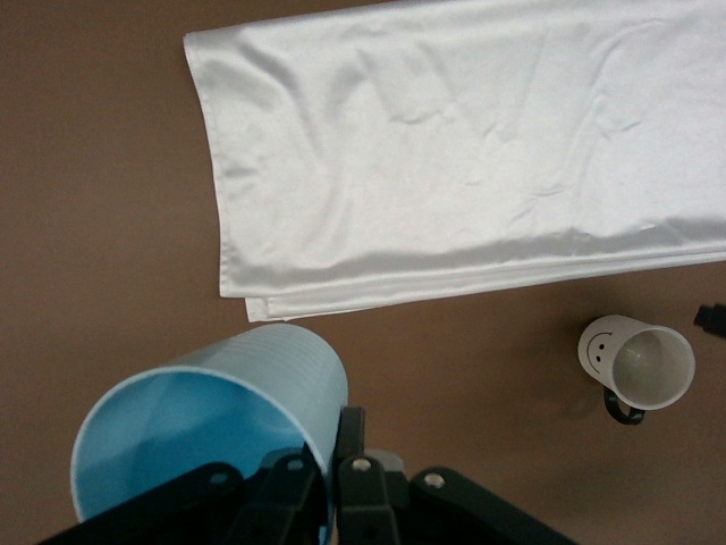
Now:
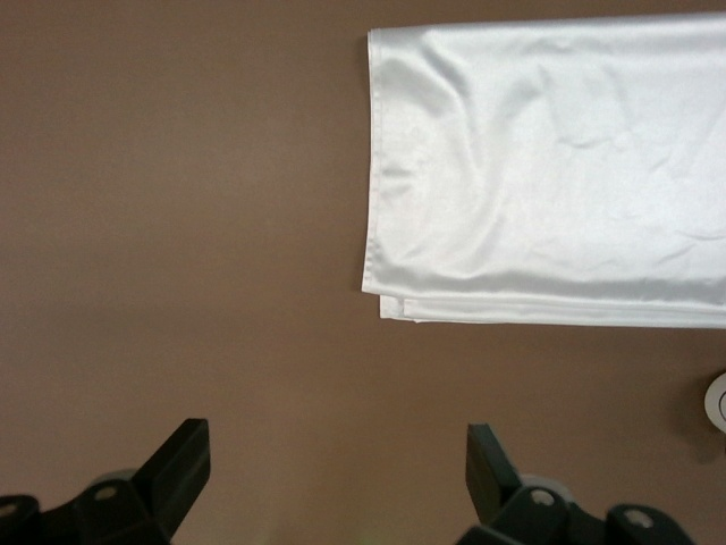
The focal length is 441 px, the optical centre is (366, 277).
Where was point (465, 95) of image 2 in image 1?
[292, 87]
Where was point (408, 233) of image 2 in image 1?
[261, 231]
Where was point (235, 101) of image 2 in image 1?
[63, 121]
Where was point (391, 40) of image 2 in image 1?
[207, 41]
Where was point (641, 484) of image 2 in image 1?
[537, 447]
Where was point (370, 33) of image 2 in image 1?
[185, 37]
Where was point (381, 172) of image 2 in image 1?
[224, 173]
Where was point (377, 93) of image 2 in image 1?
[205, 96]
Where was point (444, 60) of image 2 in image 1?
[265, 55]
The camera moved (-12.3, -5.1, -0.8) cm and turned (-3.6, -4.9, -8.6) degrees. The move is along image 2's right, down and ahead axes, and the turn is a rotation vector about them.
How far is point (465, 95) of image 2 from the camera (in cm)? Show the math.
In image 1: (292, 87)
Lens distortion: small
With the camera's turn undone = (292, 87) rotated by (3.6, 4.9, 8.6) degrees = (360, 49)
Parallax in x = 360 - 465 = -105 px
Pixels from centre = 360 - 366 = -6 px
Depth = (focal length * move right - pixels from centre * move ahead) / parallax = (441 * (-12.3) - (-6) * (-0.8)) / (-105) = (-5424.3 - 4.8) / (-105) = -5429.1 / (-105) = 51.7 cm
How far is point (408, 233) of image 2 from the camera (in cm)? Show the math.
In image 1: (261, 231)
Lens distortion: small
With the camera's turn undone = (261, 231) rotated by (3.6, 4.9, 8.6) degrees = (309, 191)
Parallax in x = 309 - 408 = -99 px
Pixels from centre = 309 - 366 = -57 px
Depth = (focal length * move right - pixels from centre * move ahead) / parallax = (441 * (-12.3) - (-57) * (-0.8)) / (-99) = (-5424.3 - 45.6) / (-99) = -5469.9 / (-99) = 55.3 cm
